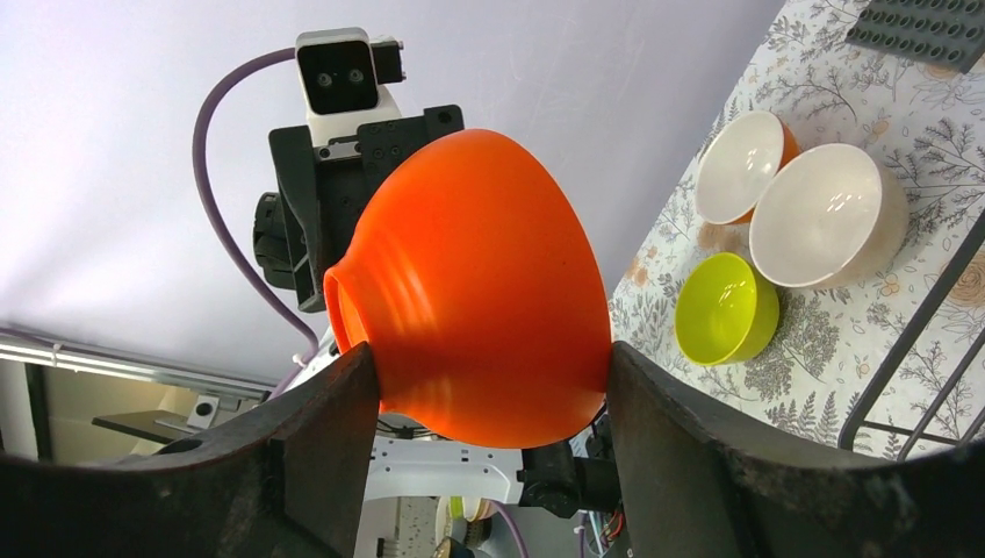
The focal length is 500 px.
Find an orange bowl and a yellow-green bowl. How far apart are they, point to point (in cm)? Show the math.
Orange bowl: pixel (462, 284), depth ≈ 12.7 cm
Yellow-green bowl: pixel (726, 316), depth ≈ 52.2 cm
Offset across the image ≈ 25.0 cm
Depth offset = 52.2 - 12.7 = 39.5 cm
Total distance = √(offset across the image² + depth offset²) = √(25.0² + 39.5²) = 46.7 cm
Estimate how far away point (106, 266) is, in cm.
73.9
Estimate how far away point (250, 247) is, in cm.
74.7
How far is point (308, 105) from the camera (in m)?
0.298
